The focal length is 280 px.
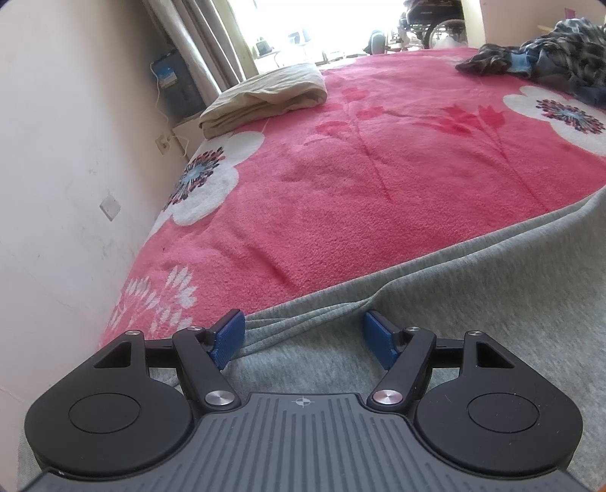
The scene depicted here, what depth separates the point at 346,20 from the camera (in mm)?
1636

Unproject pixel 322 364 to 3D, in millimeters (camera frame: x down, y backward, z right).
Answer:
(58, -134, 9)

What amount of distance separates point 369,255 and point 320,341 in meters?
0.075

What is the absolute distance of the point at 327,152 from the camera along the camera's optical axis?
0.979ft

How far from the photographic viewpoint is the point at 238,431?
1.96 inches

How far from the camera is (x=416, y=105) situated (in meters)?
0.346

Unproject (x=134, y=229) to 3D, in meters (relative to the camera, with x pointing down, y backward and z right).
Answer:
(-0.082, -1.046, -0.719)

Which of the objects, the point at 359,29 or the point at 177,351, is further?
the point at 359,29

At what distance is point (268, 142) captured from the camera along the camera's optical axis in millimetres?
361

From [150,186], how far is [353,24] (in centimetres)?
188.9

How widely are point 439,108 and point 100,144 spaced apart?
3.857 ft

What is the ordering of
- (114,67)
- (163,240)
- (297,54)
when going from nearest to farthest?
1. (163,240)
2. (114,67)
3. (297,54)

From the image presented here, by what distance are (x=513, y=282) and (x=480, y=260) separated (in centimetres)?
2.5

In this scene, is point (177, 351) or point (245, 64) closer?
point (177, 351)

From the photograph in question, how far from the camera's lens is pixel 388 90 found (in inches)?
16.24

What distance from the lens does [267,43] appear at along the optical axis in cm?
161.7

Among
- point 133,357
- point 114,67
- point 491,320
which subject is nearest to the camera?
point 133,357

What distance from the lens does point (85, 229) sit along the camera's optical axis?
2.621ft

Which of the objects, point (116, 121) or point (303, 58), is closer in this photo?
point (116, 121)

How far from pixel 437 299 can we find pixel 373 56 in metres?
0.712

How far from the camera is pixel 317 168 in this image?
11.11 inches

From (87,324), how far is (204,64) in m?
1.275

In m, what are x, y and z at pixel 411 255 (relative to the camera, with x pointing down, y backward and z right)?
(0.004, -0.178, 0.070)
